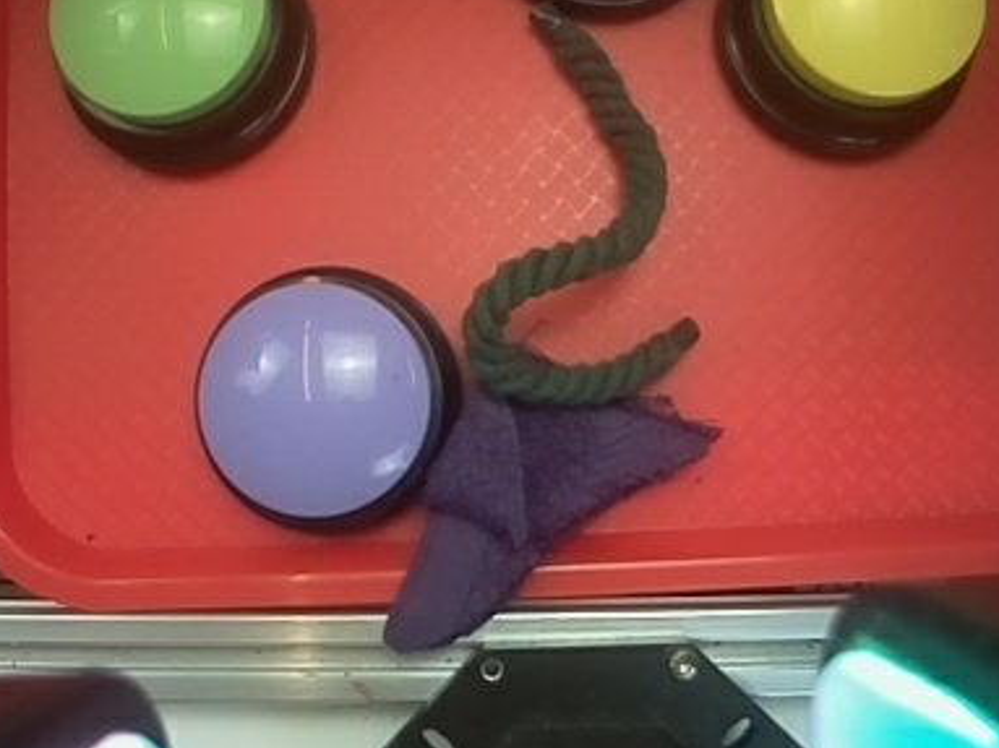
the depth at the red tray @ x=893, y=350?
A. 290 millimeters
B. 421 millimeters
A
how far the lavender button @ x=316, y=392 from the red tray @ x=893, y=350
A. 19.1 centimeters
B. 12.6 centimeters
A
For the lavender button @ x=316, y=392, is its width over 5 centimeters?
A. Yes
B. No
A
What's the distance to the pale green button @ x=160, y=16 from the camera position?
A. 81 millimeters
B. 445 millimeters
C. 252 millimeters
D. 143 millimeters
C
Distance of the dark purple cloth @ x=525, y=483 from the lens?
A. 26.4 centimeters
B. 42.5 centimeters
A
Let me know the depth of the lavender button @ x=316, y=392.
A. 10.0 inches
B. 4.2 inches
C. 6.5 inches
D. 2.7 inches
A
